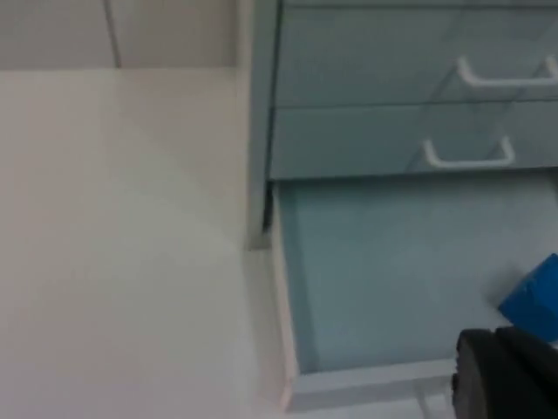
distance camera the blue block at (x=536, y=298)
[inches] Tell me briefly.
Approximately 17.2 in.
If you stretched a string from the open drawer at (x=366, y=279) straight to point (x=33, y=389), how long would it be? [inches] Tell me briefly.
Somewhere around 11.5 in.
Compute the depth of the open drawer at (x=366, y=279) in camera coordinates. [inches] Tell me briefly.
19.4 in or so.
